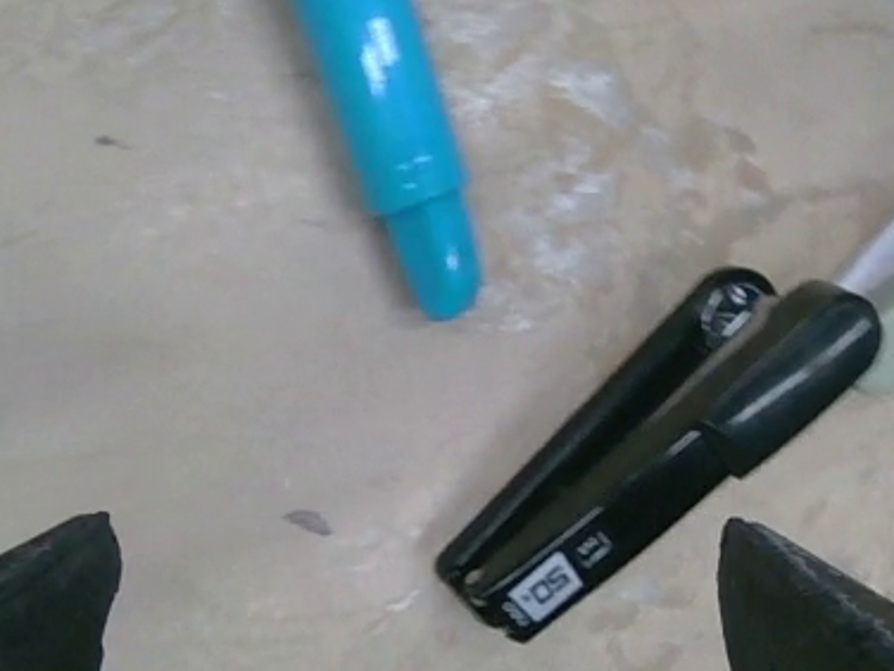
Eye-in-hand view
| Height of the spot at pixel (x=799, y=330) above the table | 6 cm. |
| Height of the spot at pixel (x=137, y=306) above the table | 0 cm. |
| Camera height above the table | 31 cm. |
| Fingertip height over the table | 17 cm. |
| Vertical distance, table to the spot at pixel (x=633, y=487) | 5 cm. |
